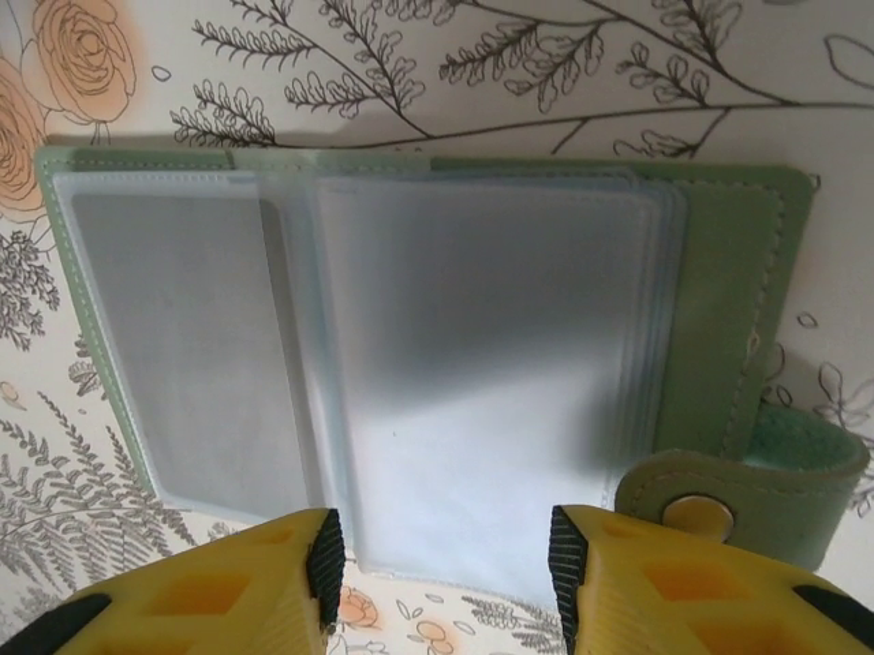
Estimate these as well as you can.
1. Please tell me how far I should go up or down in the end effector's frame to center on the holder at 410,355. [m] A rough figure will do.
0.02 metres up
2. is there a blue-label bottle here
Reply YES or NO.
NO
